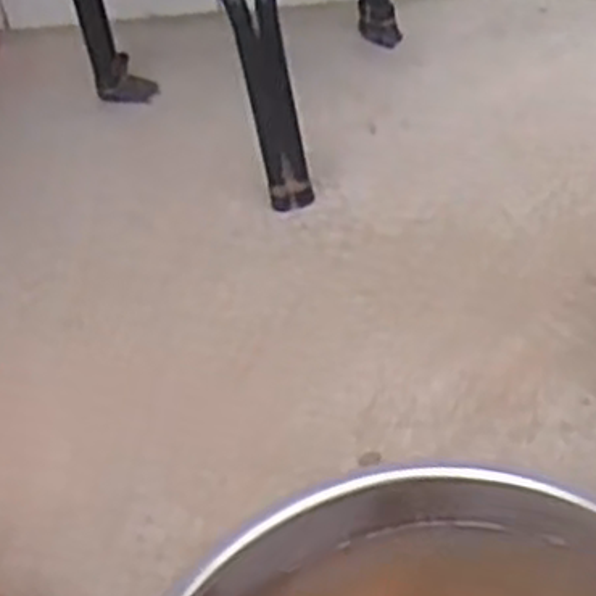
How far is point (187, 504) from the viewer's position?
890 millimetres

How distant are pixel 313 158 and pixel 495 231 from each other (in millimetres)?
229

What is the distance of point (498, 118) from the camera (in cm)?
122.6

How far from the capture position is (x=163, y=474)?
0.912m

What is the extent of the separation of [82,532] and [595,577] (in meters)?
0.409

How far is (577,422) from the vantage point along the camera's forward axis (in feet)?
2.913

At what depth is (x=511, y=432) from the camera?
2.939 feet

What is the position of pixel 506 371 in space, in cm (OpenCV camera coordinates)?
(17.7, 6.2, 93.6)

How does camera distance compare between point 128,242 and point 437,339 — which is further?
point 128,242

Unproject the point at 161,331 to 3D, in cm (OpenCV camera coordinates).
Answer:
(-12.4, 3.1, 104.0)

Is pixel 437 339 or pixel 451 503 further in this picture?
pixel 437 339

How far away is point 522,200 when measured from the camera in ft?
3.653

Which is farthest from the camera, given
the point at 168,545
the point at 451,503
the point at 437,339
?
the point at 437,339

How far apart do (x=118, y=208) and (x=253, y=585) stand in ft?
2.026

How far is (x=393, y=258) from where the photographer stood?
107.0cm

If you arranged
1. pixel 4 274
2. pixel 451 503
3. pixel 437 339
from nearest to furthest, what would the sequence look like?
pixel 451 503 < pixel 437 339 < pixel 4 274

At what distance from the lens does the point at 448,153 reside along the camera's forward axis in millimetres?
1192

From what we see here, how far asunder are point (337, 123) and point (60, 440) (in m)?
0.493

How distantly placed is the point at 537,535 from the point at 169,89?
0.847 metres

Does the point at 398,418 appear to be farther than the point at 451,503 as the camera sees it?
Yes

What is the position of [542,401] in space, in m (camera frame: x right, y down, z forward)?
(0.202, 0.086, 0.908)

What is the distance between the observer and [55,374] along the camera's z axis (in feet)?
3.363

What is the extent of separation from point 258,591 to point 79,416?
13.25 inches
